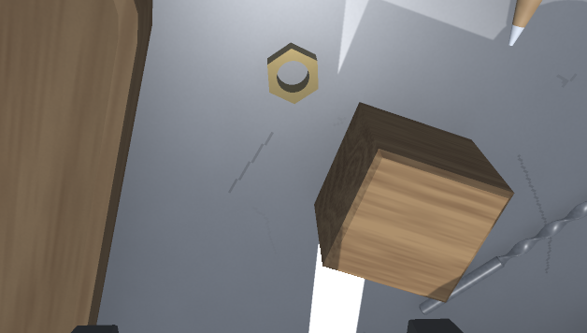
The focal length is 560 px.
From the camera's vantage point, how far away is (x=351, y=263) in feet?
0.458

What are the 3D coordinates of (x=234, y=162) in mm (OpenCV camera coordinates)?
(-17, -1, 164)

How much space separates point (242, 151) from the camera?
0.163 m

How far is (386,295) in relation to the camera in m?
0.187

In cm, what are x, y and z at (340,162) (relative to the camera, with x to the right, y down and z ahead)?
(1.3, -0.1, 15.5)

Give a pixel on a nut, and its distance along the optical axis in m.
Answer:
(299, 88), 0.150 m

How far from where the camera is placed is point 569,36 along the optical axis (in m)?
0.152

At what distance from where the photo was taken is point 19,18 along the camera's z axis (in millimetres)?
141

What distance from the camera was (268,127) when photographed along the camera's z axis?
160 millimetres

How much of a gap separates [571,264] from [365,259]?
0.083 metres

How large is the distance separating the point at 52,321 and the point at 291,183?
0.311ft

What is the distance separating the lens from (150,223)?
17.2 cm

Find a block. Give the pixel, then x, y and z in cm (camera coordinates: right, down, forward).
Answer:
(407, 204), at (2.6, 0.9, 13.3)

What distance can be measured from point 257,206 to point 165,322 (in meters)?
0.056

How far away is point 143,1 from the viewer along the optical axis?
0.440 ft
